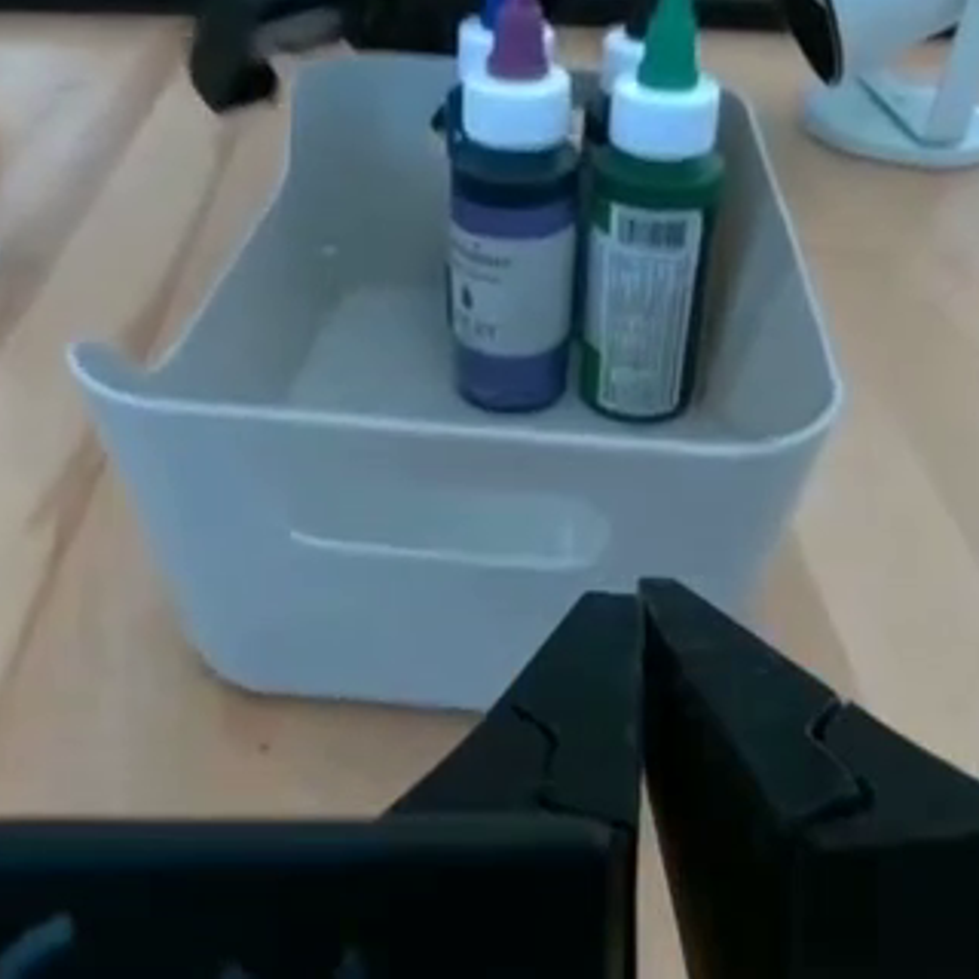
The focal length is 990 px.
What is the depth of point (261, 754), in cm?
20.5
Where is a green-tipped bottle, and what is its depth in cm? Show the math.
Pixel: (662, 166)
Edges: (588, 187), (716, 200)
Apparent size = √((716 - 588)² + (200 - 187)²) = 129 px
Physical size ≈ 3.3 cm
Depth = focal length × physical size / apparent size = 990 × 3.3 / 129 = 25.3 cm
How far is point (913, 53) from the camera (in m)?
0.527
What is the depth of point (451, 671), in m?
0.201
